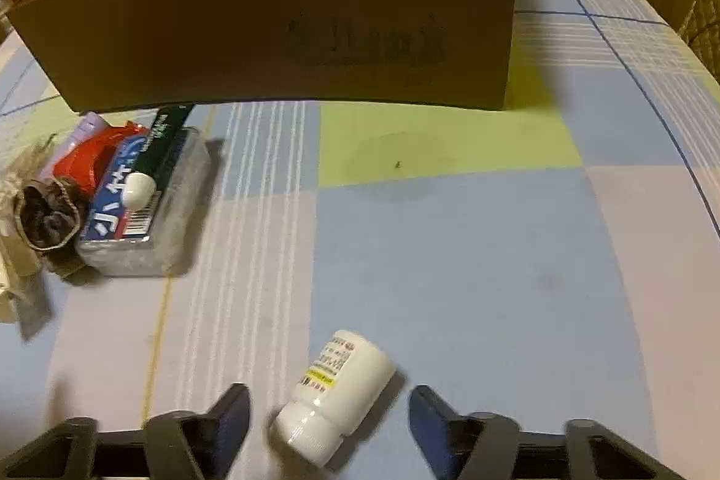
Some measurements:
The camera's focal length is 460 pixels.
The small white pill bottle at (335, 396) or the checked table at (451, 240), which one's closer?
The small white pill bottle.

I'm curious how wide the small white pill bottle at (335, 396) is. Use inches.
1.1 in.

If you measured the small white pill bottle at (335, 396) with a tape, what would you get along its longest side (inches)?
1.8 in.

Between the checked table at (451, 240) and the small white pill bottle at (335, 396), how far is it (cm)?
9.7 cm.

